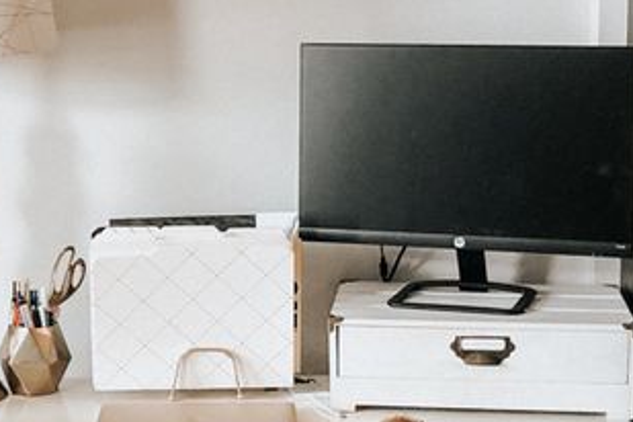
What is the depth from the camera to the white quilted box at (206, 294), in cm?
253.5
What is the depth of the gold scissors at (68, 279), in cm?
268.0
